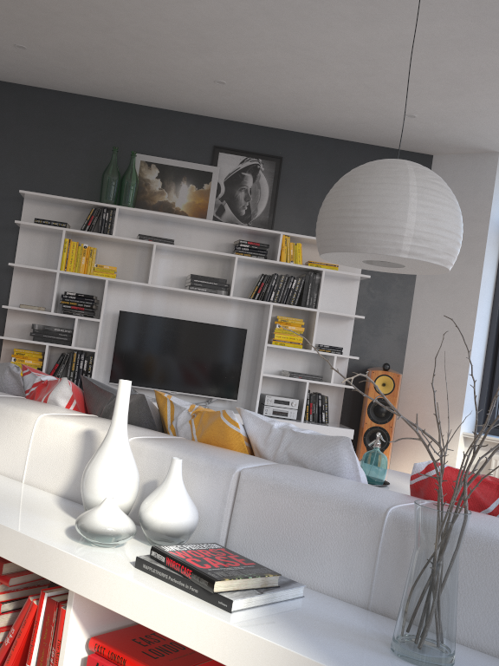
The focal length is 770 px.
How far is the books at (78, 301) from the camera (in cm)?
644.8
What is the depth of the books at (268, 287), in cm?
656.1
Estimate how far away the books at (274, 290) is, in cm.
658.5
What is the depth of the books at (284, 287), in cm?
659.8
